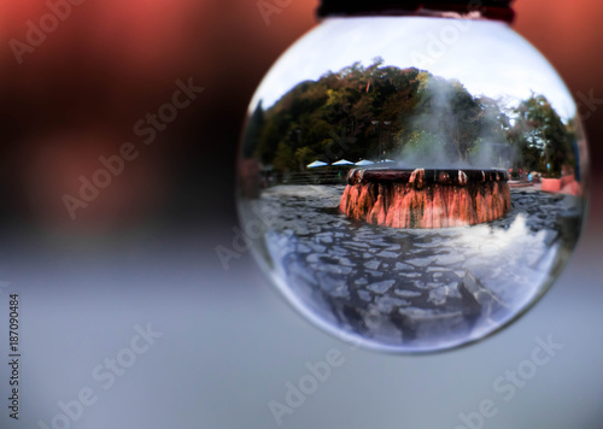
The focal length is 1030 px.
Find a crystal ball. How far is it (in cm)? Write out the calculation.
Location: (411, 178)
Opposite edges: (238, 178), (587, 178)
Span in the image = 587 - 238 = 349 px
Physical span ≈ 8.0 cm
Depth = focal length * physical span / span in the image = 1030 * 8.0 / 349 = 23.6 cm
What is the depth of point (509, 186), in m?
0.23
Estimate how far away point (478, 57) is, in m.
0.22
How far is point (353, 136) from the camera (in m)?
0.24
